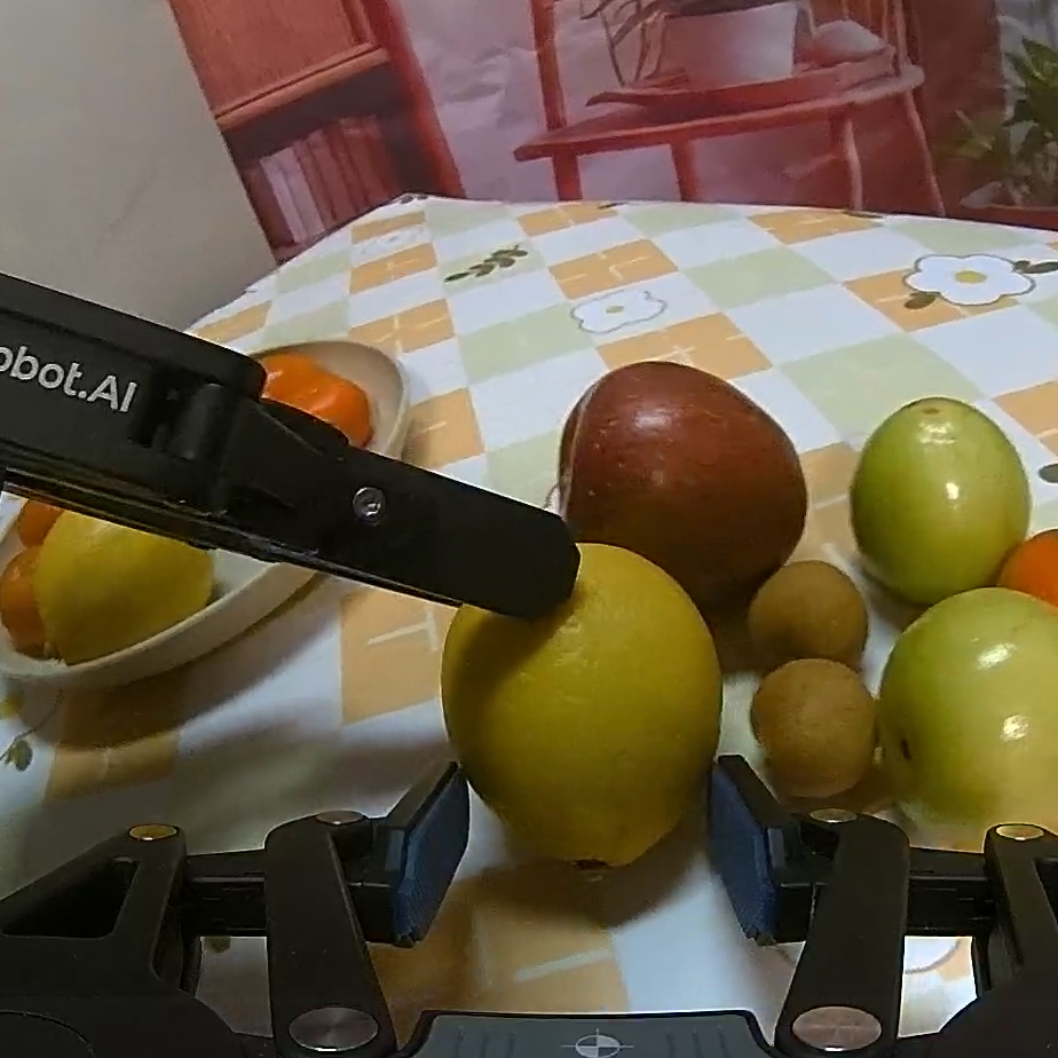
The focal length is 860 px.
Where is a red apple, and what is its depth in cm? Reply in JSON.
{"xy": [673, 467], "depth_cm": 18.2}
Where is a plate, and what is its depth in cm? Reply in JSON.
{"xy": [247, 586], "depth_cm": 22.8}
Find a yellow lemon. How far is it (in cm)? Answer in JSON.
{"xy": [584, 716], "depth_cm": 13.2}
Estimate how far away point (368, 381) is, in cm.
32.4
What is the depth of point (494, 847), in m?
0.18
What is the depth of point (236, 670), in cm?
24.5
